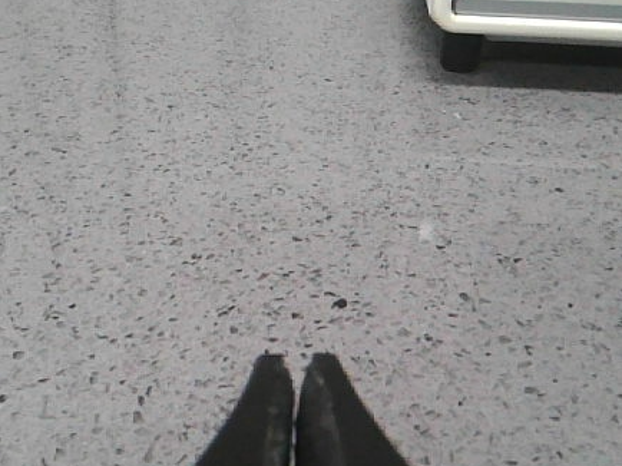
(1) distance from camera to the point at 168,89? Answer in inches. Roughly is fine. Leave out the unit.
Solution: 12
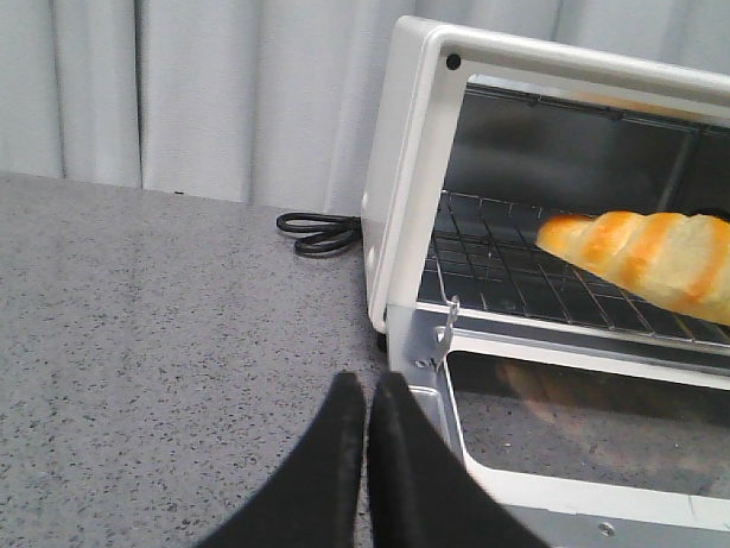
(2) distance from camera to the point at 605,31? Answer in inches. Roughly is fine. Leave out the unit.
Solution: 23
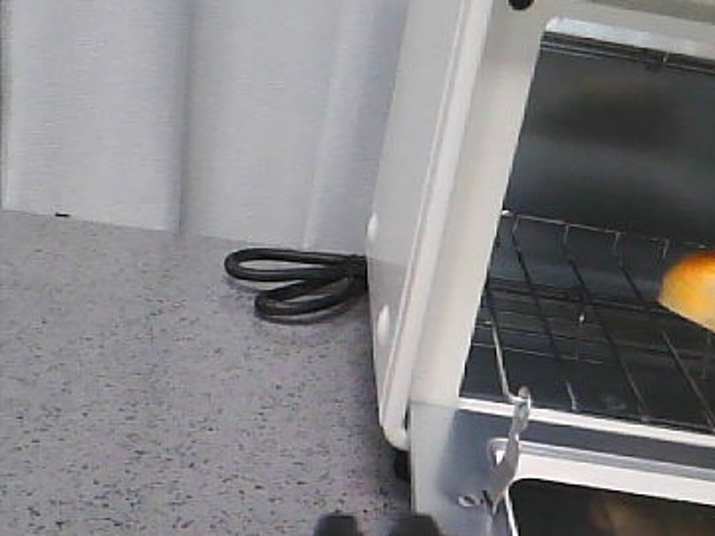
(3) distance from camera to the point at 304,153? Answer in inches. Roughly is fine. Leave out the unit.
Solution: 24
